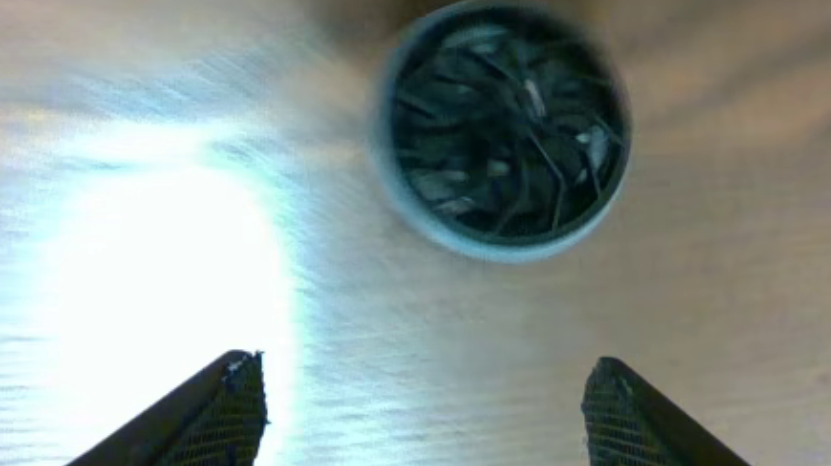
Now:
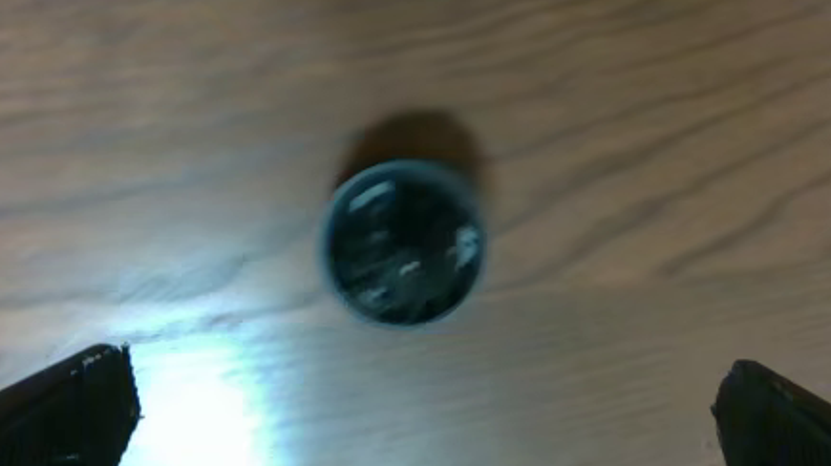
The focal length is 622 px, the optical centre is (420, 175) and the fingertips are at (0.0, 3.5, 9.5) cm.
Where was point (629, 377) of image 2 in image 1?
[754, 260]
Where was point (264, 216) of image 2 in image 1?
out of view
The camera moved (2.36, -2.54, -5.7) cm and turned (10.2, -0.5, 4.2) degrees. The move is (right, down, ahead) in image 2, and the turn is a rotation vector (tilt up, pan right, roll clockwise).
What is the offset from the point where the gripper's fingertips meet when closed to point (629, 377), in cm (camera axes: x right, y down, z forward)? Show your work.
Same point in image 1: (754, 260)
Lens distortion: small
With the camera's turn undone = (754, 260) rotated by (-10.2, 0.5, -4.2) degrees = (784, 351)
Parallax in x = 784 - 629 = 155 px
Pixels from centre = 784 - 420 = 364 px
Depth = (focal length * move right - pixels from centre * move ahead) / parallax = (622 * 2.36 - 364 * (-5.7)) / 155 = (1467.92 - (-2074.8)) / 155 = 3542.72 / 155 = 22.9 cm
Right of the camera = (x - centre x) * depth / focal length = (629 - 420) * 22.9 / 622 = 7.7 cm
Down from the camera = (y - centre y) * depth / focal length = (377 - 175) * 22.9 / 622 = 7.4 cm
Offset = (right, down, depth) - fingertips = (7.7, 7.4, 22.9) - (0.0, 3.5, 9.5) = (7.7, 3.9, 13.4) cm
Is that point where the fingertips would close? no
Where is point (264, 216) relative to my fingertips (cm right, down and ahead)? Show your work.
Same point in image 1: out of view, so can't triangulate
Estimated depth ~ 20.2 cm
Right of the camera = (x - centre x) * depth / focal length = (264 - 420) * 20.2 / 622 = -5.1 cm
Down from the camera = (y - centre y) * depth / focal length = (216 - 175) * 20.2 / 622 = 1.3 cm
Offset = (right, down, depth) - fingertips = (-5.1, 1.3, 20.2) - (0.0, 3.5, 9.5) = (-5.1, -2.2, 10.7) cm
Is that point where the fingertips would close? no
